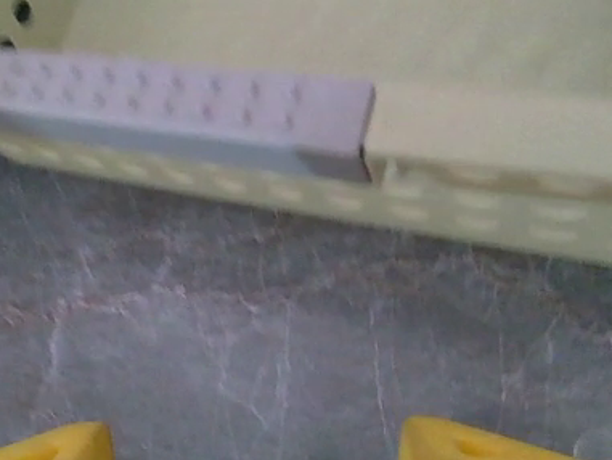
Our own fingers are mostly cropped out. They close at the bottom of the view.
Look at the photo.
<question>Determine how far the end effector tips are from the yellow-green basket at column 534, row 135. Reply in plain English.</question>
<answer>Distance is 5.8 centimeters.</answer>
